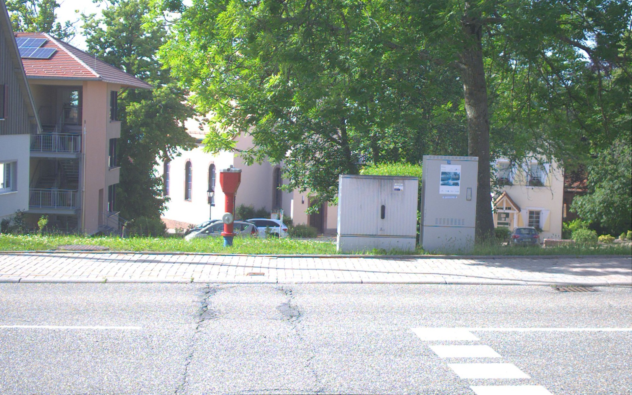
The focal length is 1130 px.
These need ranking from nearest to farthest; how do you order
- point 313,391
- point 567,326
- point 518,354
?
point 313,391 < point 518,354 < point 567,326

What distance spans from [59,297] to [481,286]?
4.93 metres

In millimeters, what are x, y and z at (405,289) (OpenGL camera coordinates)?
(1064, -1113, -13122)

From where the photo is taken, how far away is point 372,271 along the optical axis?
14.4 meters

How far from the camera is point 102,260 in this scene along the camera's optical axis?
15.0 metres

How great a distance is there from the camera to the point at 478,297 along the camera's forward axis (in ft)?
41.0

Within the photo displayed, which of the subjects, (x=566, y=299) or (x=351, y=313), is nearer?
(x=351, y=313)

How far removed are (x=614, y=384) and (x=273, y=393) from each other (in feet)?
7.90

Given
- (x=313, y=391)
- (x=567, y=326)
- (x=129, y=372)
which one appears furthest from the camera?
(x=567, y=326)

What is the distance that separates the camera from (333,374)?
26.8 feet

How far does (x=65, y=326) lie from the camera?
10.1 m

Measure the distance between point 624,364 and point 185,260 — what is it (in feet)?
24.8

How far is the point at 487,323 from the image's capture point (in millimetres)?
10535

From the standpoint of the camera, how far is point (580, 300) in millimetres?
12352

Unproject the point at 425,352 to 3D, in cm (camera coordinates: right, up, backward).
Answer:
(89, -126, -899)

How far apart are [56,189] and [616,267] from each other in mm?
56225

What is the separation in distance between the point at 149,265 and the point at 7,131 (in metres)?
32.0

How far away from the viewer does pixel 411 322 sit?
1061 centimetres

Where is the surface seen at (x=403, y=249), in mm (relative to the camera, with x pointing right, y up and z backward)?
(1283, -788, -16165)

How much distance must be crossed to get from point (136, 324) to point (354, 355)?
238 cm

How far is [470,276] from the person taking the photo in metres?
14.1

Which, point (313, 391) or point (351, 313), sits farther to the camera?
point (351, 313)

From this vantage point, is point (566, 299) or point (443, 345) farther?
point (566, 299)
